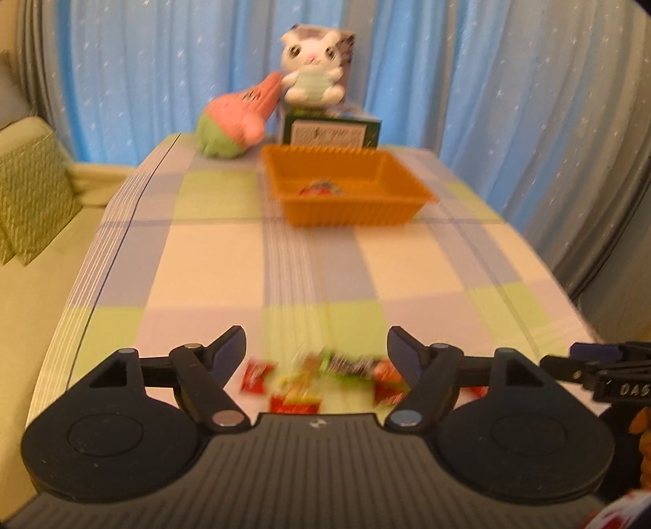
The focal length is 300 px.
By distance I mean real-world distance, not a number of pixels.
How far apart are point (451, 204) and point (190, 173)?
0.565m

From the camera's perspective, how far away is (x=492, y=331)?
0.364 meters

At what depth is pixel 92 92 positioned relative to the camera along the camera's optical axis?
2.785 feet

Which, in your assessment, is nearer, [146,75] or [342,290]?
[342,290]

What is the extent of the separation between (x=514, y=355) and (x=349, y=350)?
258 mm

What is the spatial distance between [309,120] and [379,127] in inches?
5.93

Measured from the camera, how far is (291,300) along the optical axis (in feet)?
1.213

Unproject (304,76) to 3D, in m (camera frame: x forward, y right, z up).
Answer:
(0.536, -0.025, 0.367)

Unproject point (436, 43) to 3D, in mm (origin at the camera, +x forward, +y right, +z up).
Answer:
(679, 350, 632)

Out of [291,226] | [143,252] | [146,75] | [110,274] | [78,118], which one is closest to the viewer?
[110,274]

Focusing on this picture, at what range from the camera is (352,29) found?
656 millimetres

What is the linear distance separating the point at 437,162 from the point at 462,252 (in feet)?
1.391

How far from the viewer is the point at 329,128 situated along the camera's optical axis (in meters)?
0.580

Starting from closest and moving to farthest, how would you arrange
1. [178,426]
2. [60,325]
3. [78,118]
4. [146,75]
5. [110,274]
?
[178,426] → [60,325] → [110,274] → [146,75] → [78,118]

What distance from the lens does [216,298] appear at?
1.162 ft

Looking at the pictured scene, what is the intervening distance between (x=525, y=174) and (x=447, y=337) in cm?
95.7

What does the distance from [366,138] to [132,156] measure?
1.027 meters

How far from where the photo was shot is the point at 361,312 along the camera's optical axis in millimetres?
371

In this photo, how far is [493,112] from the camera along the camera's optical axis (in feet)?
2.621

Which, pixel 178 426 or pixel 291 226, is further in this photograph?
pixel 291 226

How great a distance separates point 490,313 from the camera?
0.389 metres

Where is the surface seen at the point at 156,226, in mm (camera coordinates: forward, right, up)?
(439, -260, 51)
